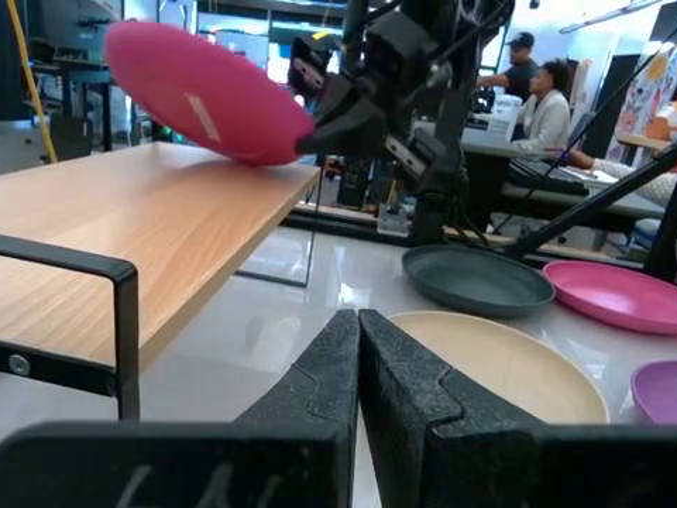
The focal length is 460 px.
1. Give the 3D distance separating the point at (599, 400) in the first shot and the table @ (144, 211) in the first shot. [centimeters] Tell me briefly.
~36.2 cm
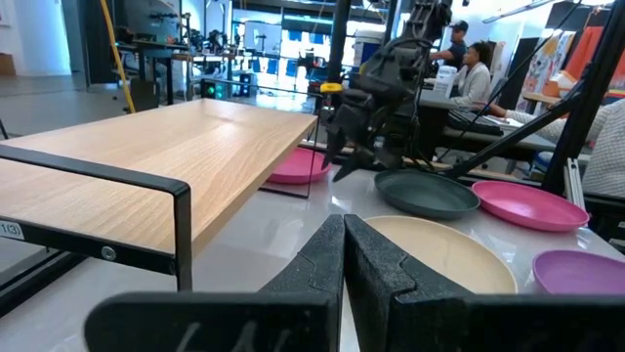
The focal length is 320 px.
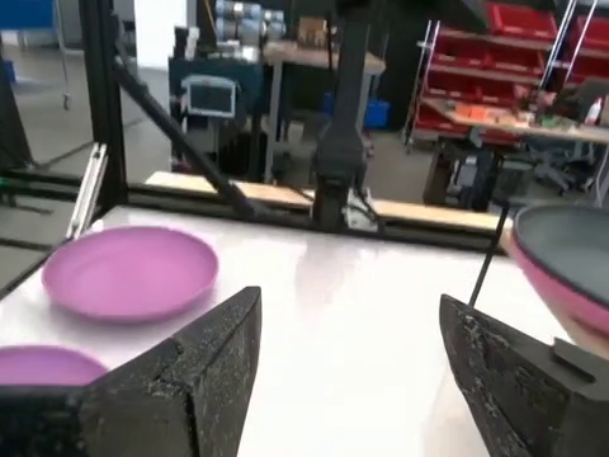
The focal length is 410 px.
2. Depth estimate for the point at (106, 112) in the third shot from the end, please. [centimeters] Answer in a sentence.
It's 387.8 cm away.
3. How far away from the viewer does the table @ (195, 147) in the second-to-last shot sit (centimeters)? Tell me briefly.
Roughly 28.2 cm from the viewpoint.
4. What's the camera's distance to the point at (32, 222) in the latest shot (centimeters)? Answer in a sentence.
The depth is 222.5 cm.
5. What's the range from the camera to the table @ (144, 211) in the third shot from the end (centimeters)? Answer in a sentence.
That's 27.6 cm.
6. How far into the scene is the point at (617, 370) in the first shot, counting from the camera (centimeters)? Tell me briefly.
Depth: 48.3 cm.
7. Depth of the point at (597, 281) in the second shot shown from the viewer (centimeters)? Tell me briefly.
Maybe 42.5 cm.
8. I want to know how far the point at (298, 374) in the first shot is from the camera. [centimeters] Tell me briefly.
About 7.3 cm from the camera.
